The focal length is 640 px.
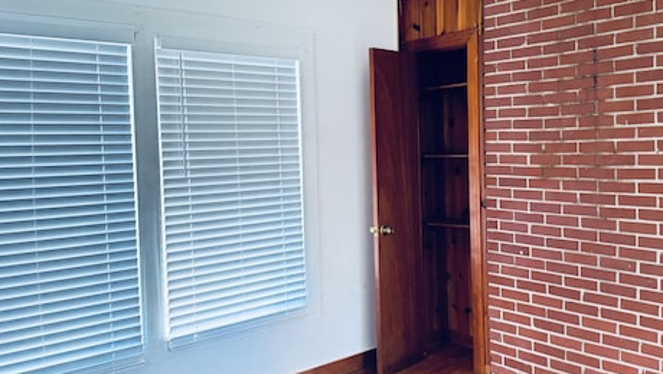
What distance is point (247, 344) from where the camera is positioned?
136 inches

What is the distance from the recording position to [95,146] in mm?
2931

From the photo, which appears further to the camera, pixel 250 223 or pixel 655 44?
pixel 250 223

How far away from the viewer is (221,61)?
330 cm

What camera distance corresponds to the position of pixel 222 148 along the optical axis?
3.31 m

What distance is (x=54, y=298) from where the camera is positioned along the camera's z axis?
9.37 feet

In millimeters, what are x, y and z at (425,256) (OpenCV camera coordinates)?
(640, 467, 4308)

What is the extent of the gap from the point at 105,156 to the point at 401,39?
6.58ft

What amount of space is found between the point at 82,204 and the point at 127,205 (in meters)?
0.20

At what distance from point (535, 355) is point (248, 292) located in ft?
5.24

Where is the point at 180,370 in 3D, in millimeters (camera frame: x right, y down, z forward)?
(-744, 906, 3244)

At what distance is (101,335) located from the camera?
3.00m

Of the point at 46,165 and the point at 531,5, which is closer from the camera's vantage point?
the point at 46,165

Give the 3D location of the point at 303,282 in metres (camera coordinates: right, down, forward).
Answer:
(-0.16, 0.54, 3.67)

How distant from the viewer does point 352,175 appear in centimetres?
387

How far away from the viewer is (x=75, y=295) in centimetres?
291

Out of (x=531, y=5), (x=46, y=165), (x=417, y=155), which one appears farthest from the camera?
(x=417, y=155)

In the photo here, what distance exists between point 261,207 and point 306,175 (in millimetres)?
339

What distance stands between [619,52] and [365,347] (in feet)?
7.40

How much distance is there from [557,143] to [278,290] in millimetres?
1691

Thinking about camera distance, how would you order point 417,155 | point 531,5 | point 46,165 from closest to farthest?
1. point 46,165
2. point 531,5
3. point 417,155

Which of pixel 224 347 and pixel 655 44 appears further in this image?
pixel 224 347

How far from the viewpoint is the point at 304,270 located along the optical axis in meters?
3.67
